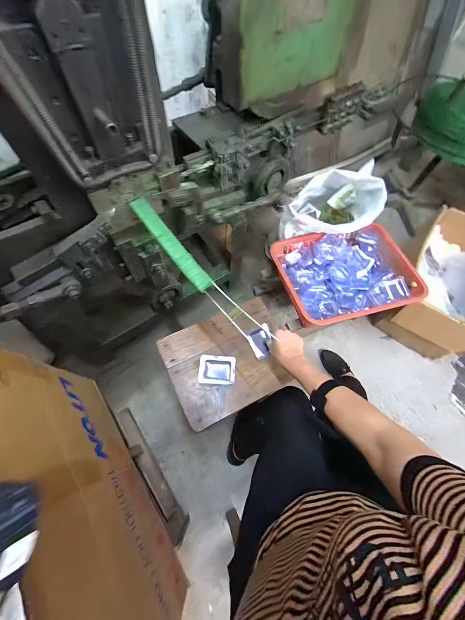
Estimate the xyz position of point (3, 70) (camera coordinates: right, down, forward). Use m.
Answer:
(-0.276, -0.289, 0.294)

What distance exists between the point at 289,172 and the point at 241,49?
3.802 ft

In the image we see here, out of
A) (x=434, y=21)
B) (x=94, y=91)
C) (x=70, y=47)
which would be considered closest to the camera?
(x=70, y=47)

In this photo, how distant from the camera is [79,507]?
1.248 ft

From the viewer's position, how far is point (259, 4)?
0.442 m

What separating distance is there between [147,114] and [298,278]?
28.99 inches

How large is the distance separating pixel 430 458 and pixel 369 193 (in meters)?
1.027

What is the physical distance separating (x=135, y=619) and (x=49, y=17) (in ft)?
2.656

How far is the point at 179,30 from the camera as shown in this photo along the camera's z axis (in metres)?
0.928

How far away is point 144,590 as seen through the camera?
415 mm

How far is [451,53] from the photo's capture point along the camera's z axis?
4.842 ft

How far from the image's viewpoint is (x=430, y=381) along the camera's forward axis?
1.156 meters

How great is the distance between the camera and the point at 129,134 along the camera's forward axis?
0.445 meters

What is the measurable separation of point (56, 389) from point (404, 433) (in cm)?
66.8

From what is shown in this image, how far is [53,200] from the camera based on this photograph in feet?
1.645

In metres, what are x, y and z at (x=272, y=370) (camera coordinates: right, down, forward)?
(0.103, 0.157, 0.630)

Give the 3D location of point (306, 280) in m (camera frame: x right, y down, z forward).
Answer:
(0.303, -0.121, 0.994)

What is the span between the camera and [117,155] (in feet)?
1.448

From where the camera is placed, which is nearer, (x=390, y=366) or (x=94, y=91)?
(x=94, y=91)

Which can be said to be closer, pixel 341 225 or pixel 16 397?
pixel 16 397

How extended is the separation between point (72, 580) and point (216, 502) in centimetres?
71.4

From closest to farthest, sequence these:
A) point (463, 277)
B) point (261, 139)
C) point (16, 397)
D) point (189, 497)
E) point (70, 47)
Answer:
1. point (70, 47)
2. point (16, 397)
3. point (261, 139)
4. point (189, 497)
5. point (463, 277)
